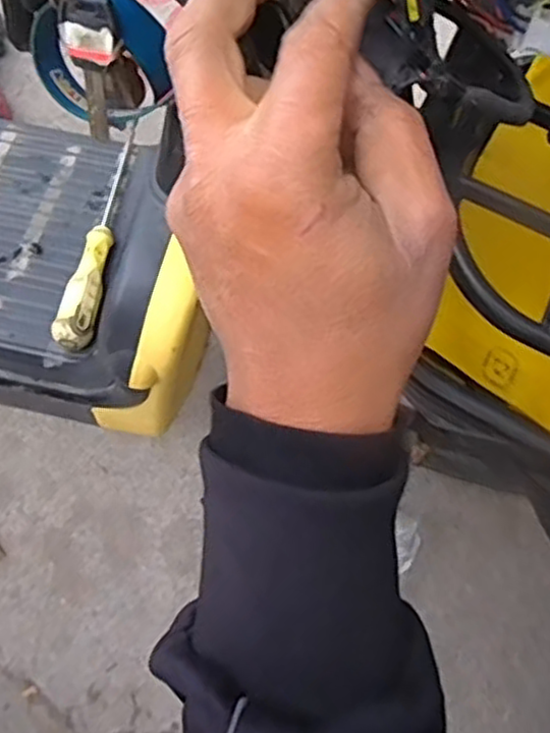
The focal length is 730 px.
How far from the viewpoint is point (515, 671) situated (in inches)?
32.43

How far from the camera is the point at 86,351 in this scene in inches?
22.80

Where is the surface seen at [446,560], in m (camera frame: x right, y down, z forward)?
(0.188, 0.211, 0.851)

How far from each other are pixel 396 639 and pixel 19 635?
2.209 feet

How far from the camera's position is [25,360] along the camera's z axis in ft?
1.953

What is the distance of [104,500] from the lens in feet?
2.846

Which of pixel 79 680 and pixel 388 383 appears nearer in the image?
pixel 388 383

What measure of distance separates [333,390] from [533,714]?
722mm

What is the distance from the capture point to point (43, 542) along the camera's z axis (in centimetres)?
85.1

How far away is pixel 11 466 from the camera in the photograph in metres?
0.881

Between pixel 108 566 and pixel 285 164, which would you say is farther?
pixel 108 566

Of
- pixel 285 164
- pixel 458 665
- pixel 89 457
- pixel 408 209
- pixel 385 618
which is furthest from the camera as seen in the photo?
pixel 89 457

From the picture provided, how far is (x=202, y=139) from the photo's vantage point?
20.8cm

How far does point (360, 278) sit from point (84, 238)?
466 mm

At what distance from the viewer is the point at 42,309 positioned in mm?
598

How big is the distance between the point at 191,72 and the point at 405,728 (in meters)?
0.209

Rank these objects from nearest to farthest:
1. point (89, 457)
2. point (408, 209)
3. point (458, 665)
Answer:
point (408, 209)
point (458, 665)
point (89, 457)

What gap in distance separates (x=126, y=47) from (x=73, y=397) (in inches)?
15.86

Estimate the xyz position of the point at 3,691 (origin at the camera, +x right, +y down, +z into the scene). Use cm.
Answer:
(-29.0, 34.3, 79.4)

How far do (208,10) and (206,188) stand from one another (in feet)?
0.178

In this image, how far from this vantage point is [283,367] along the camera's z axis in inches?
8.76

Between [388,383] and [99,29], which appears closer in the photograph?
[388,383]

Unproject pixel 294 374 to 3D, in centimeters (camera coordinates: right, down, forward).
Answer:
(0.6, 0.2, 22.2)
